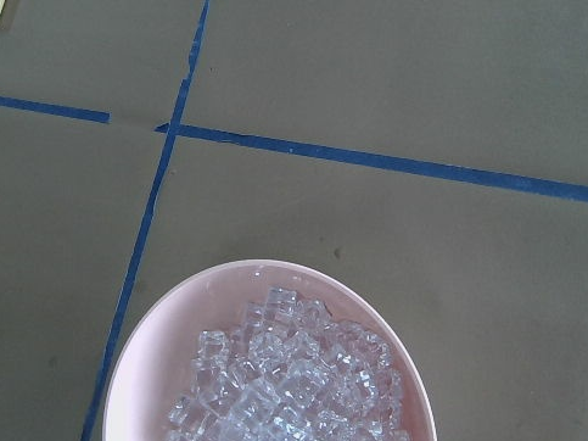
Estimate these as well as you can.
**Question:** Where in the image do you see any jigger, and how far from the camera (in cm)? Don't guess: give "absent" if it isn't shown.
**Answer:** absent

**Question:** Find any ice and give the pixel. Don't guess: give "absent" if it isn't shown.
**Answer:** (286,416)

